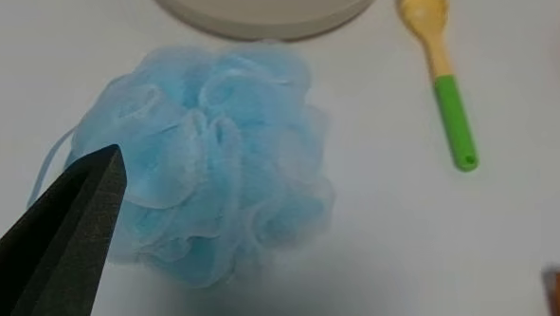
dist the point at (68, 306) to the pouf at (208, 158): 203 millimeters
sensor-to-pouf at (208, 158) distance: 300 millimeters
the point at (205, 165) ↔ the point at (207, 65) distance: 63 millimeters
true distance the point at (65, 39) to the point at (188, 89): 184 millimeters
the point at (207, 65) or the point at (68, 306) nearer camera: The point at (68, 306)
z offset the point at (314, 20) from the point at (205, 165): 157 millimeters
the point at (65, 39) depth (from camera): 463 millimeters
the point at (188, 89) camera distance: 324 millimeters
